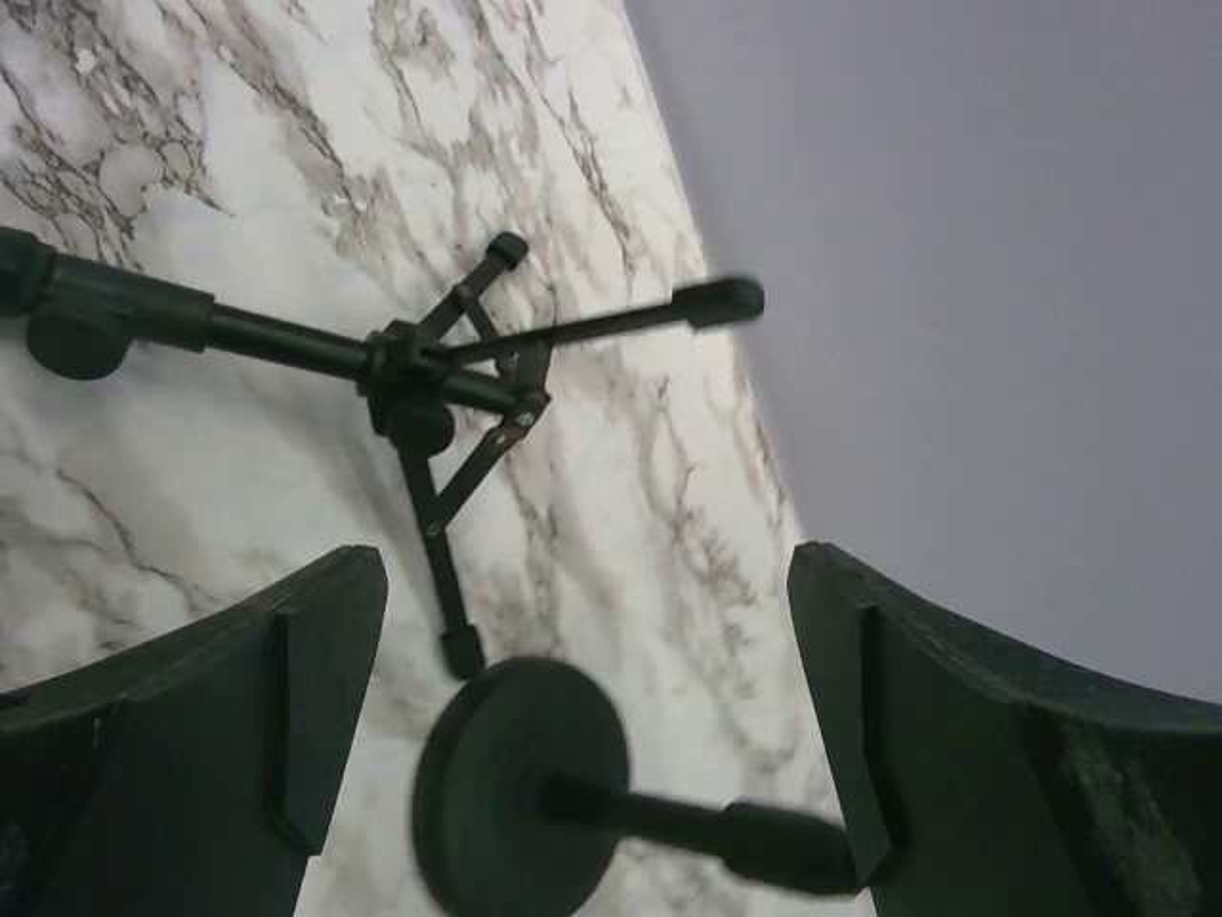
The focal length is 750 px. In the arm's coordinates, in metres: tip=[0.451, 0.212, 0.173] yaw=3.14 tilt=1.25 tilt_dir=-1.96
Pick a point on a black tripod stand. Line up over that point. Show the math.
Black tripod stand: at (86, 310)
Where the gripper would land: (253, 587)
Offset right in the picture ≈ -0.064 m
Offset up in the picture ≈ 0.068 m
Picture right, in the arm's axes = (cos(yaw), sin(yaw)) = (cos(3.14), sin(3.14)) = (-1.000, 0.002)
Picture up, in the arm's axes = (-sin(yaw), cos(yaw)) = (-0.002, -1.000)
Move = offset right · picture right + offset up · picture up = -0.064 · (-1.000, 0.002) + 0.068 · (-0.002, -1.000) = (0.064, -0.068) m
New position = tip + move = (0.451, 0.212) + (0.064, -0.068) = (0.515, 0.144) m
Length of the move = √(0.064² + (-0.068)²) = 0.093 m
Lined up before moving (within 0.02 m)? 0.093 ≥ 0.02, so no
